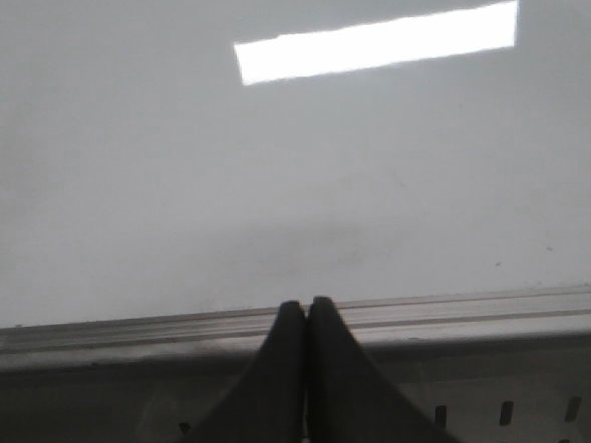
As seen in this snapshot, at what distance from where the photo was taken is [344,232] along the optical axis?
0.706ft

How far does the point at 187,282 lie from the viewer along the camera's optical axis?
0.220 meters

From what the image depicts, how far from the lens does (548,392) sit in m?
0.288

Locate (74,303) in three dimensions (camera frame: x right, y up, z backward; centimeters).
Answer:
(-9.8, -3.6, -22.5)

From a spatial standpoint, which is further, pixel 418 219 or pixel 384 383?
pixel 418 219

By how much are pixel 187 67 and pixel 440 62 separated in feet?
0.394

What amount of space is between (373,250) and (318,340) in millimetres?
123

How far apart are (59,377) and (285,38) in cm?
18.3

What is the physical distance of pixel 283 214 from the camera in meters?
0.220

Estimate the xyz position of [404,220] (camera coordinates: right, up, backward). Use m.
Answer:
(0.048, 0.000, -0.212)

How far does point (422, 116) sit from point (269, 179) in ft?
0.246

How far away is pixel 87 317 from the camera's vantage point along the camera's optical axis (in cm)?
22.2

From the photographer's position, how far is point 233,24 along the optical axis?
0.237 meters

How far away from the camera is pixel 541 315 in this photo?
19.7 centimetres

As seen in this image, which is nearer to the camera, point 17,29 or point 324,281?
point 324,281

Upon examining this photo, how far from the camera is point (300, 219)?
21.9 centimetres

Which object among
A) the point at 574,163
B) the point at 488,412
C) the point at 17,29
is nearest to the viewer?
the point at 574,163

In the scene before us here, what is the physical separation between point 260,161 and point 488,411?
0.210 meters

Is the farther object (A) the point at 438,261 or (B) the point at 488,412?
(B) the point at 488,412

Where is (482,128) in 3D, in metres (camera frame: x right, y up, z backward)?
(0.082, 0.041, -0.214)

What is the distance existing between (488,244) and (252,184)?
0.106 m

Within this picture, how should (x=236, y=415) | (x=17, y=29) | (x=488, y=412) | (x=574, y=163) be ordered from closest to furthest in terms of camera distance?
1. (x=236, y=415)
2. (x=574, y=163)
3. (x=17, y=29)
4. (x=488, y=412)

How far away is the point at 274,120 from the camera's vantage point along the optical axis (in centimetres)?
22.8
